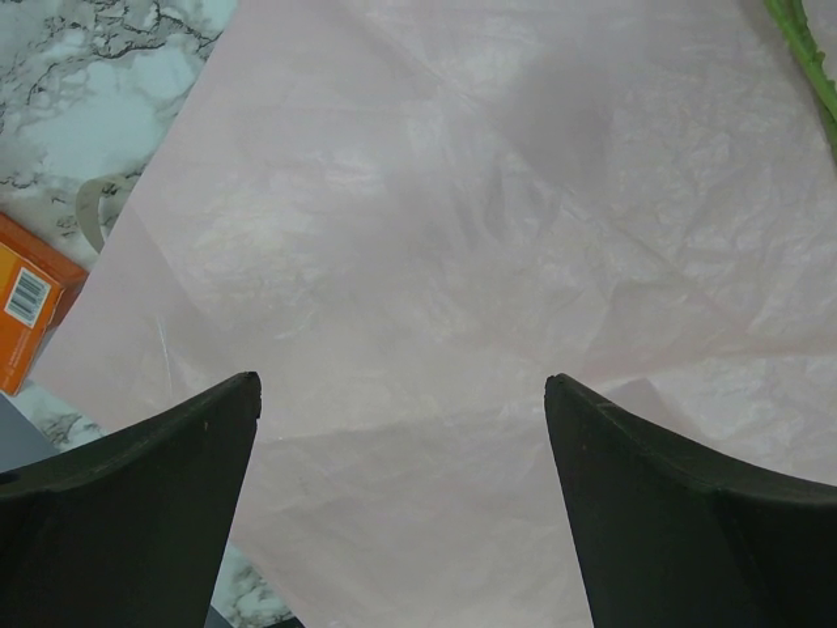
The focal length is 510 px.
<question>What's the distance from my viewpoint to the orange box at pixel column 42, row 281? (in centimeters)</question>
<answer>About 28.4 cm</answer>
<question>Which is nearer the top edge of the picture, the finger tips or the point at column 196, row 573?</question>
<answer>The finger tips</answer>
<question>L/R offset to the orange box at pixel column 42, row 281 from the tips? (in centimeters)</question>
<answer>20.7 cm left</answer>
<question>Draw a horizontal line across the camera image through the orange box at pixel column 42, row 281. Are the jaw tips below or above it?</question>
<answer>Below</answer>
